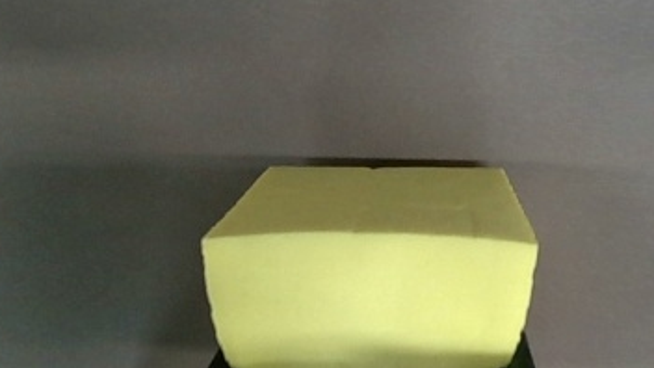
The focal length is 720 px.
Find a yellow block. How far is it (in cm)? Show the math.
Position in the image: (370, 287)
Edge pixels: (225, 350), (513, 350)
Size in the image = 513 - 225 = 288 px
Actual size ≈ 5.4 cm
Depth = focal length · actual size / size in the image = 720 · 5.4 / 288 = 13.5 cm
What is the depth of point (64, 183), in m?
0.209
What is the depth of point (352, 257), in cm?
13.1
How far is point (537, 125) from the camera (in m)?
0.196
